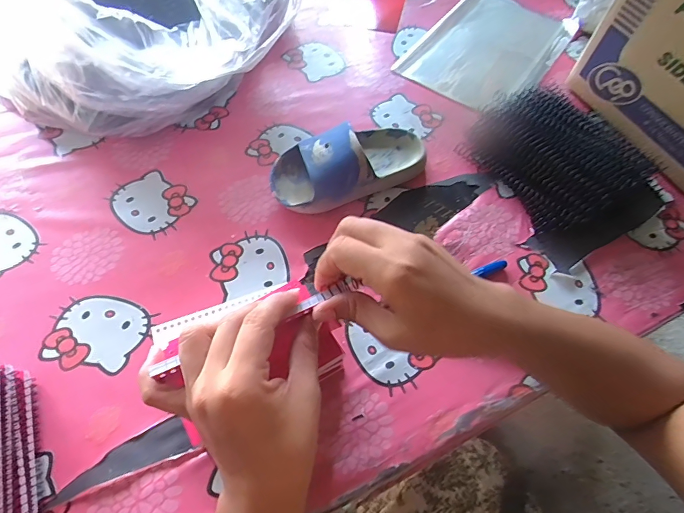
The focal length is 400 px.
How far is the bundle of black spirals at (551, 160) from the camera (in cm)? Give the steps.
Edge pixels: (503, 98), (603, 211)
Actual size across the view ≈ 16.7 cm
Size in pixels = √((603 - 503)² + (211 - 98)²) = 151 px
Distance from the camera = focal length · actual size / size in pixels = 400 · 16.7 / 151 = 44.2 cm
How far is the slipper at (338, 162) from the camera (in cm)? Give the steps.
Edge pixels: (271, 191), (418, 137)
Actual size across the view ≈ 16.9 cm
Size in pixels = √((418 - 271)² + (191 - 137)²) = 157 px
Distance from the camera = focal length · actual size / size in pixels = 400 · 16.9 / 157 = 43.1 cm
